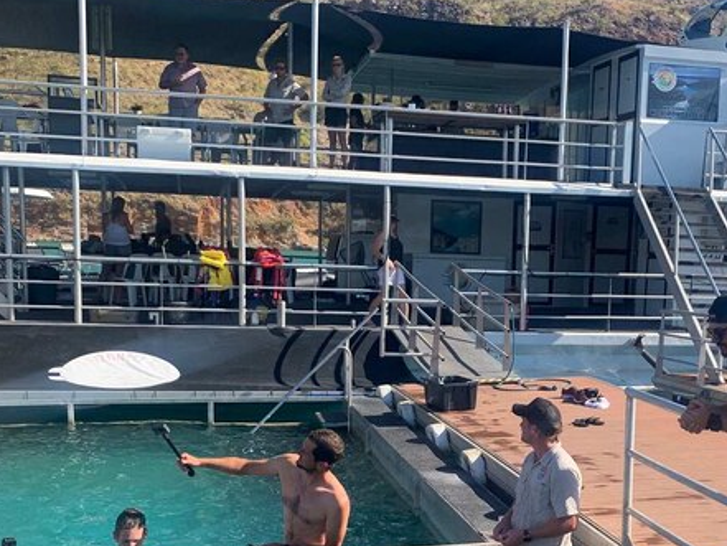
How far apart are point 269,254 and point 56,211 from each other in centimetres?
3816

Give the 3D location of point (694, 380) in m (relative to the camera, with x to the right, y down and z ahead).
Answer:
(4.16, 1.35, 10.62)

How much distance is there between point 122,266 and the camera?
608 inches

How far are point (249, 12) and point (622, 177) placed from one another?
6.69 m

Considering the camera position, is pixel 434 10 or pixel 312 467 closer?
pixel 312 467

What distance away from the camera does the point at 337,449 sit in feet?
18.6

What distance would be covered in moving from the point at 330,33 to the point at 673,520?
10941 millimetres

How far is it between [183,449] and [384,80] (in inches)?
401

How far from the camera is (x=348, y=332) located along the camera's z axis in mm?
12352

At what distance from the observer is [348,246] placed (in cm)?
1741

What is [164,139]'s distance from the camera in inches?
529

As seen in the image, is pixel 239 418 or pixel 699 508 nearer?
pixel 699 508

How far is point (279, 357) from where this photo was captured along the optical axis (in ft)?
40.7

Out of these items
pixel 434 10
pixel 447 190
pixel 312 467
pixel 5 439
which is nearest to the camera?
pixel 312 467

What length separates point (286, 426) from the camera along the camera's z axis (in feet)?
39.8

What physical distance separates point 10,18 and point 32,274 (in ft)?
14.4

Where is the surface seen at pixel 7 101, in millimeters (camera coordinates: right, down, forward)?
(-5692, -2764, 15387)

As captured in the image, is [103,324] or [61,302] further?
[61,302]

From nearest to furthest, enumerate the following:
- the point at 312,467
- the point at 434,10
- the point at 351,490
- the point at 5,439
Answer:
the point at 312,467
the point at 351,490
the point at 5,439
the point at 434,10

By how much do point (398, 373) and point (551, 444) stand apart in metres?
7.31

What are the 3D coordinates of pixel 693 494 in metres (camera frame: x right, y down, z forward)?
(2.64, 1.78, 6.74)

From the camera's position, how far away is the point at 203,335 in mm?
12339

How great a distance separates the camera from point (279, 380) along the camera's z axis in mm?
12363
